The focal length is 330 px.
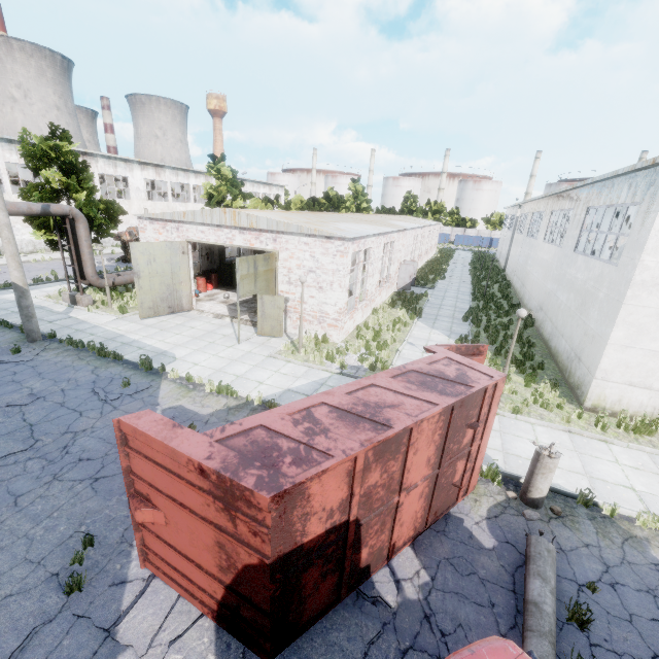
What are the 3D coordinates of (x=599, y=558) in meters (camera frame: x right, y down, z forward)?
(5.36, 4.54, 6.53)

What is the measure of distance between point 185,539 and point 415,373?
189 inches

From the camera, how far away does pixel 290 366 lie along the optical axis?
1344cm

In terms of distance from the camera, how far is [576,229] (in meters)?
16.5

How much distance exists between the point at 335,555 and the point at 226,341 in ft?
38.9

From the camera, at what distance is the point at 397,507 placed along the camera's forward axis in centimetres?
564

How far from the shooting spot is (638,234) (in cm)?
1027

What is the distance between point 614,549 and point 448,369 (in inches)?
194

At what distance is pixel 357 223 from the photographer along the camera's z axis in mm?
21312

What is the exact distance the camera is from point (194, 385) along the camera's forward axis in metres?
11.5

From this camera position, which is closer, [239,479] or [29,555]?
[239,479]

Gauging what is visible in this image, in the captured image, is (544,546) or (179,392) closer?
(544,546)

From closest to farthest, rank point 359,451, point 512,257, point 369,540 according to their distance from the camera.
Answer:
1. point 359,451
2. point 369,540
3. point 512,257

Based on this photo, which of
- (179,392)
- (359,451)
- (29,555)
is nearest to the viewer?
(359,451)

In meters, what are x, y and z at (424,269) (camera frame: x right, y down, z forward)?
(10.90, -6.90, 37.72)

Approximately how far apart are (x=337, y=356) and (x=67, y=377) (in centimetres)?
997

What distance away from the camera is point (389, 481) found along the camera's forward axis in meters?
5.25

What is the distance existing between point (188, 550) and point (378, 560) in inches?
129

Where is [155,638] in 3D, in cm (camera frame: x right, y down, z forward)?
(-255, 455, 485)

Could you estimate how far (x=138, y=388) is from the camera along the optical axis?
1099cm

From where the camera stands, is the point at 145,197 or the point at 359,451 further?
the point at 145,197

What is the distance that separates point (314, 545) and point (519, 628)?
3.85 metres

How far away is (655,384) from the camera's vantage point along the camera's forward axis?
35.0 ft
